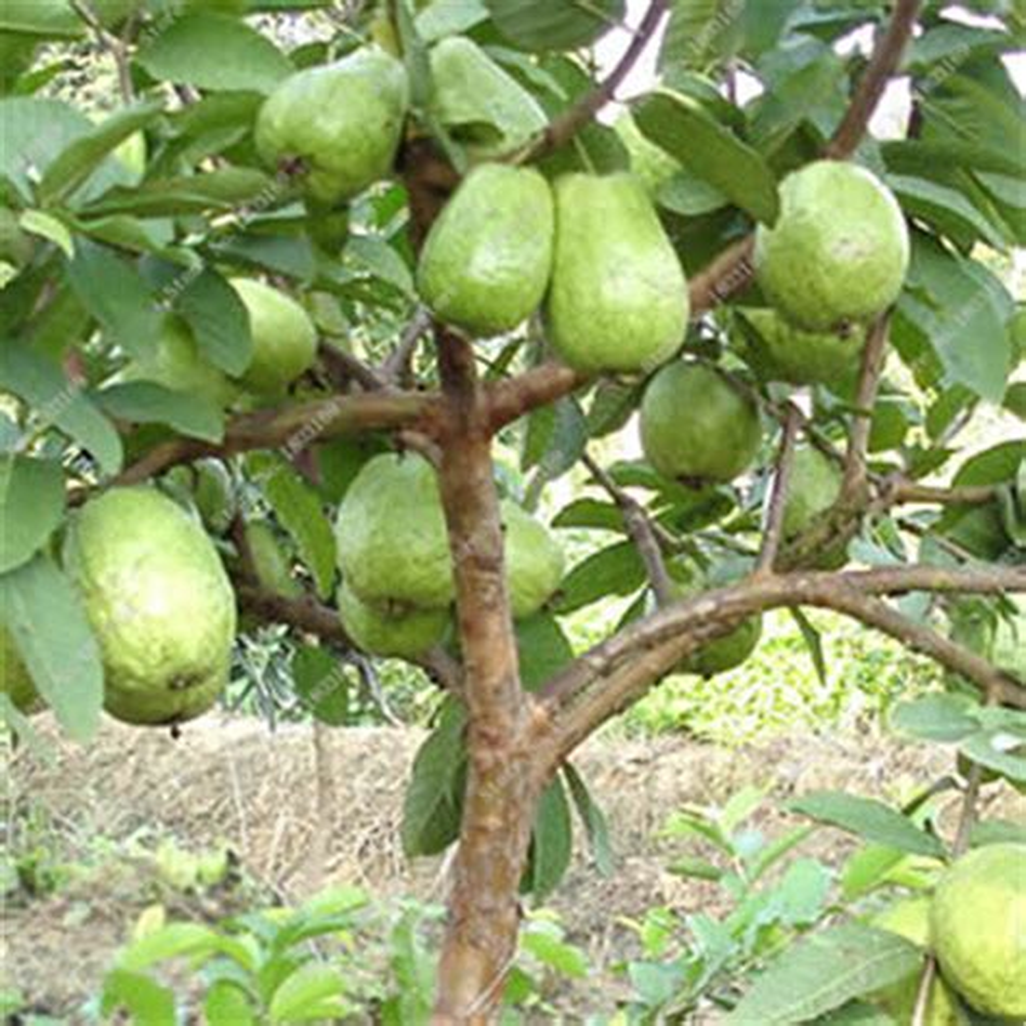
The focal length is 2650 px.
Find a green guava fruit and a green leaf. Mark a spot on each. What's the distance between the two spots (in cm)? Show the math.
Green guava fruit: at (152, 604), depth: about 112.6 cm
Green leaf: at (869, 821), depth: about 119.6 cm
Difference across the image: about 33.0 cm
Depth difference = 119.6 - 112.6 = 7.0 cm
Distance = sqrt(difference across the image^2 + depth difference^2) = sqrt(33.0^2 + 7.0^2) = 33.7 cm
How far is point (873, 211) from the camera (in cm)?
118.3
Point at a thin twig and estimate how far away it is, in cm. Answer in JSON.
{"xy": [780, 492], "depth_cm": 133.6}
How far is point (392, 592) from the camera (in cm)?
132.2
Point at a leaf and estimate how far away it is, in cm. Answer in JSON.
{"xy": [436, 786], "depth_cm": 146.8}
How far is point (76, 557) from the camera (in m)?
1.130
